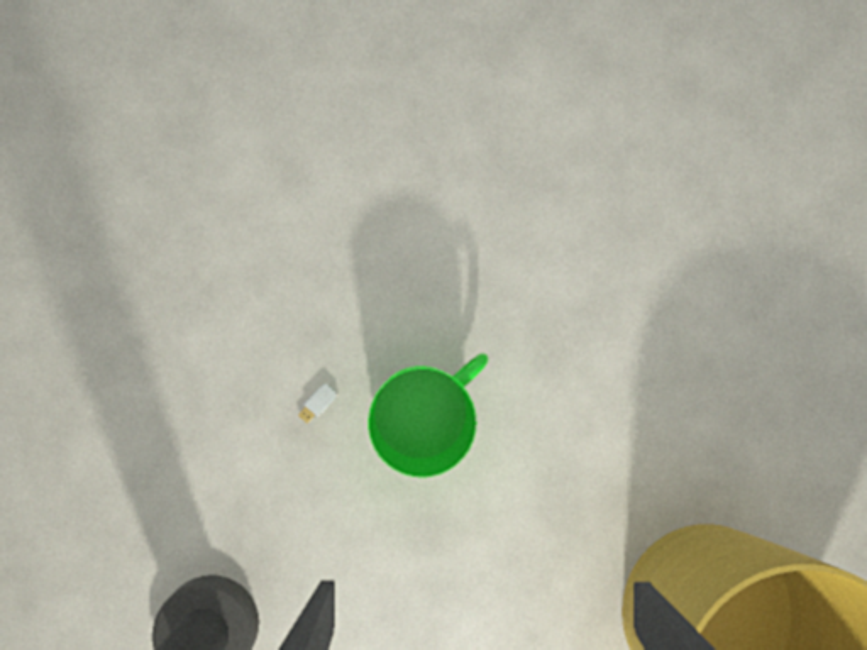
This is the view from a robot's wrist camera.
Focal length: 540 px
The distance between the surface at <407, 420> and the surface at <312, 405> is 8.9 centimeters.
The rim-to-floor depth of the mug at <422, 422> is 6.9 centimeters.
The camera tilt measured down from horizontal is 86 degrees.
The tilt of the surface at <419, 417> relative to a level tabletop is 0 degrees.
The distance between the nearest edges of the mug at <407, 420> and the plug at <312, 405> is 3.6 centimeters.
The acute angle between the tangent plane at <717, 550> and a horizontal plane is 84 degrees.
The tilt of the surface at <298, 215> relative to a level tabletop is 0 degrees.
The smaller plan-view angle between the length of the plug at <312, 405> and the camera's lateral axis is 47 degrees.
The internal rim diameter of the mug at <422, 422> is 8.7 centimeters.
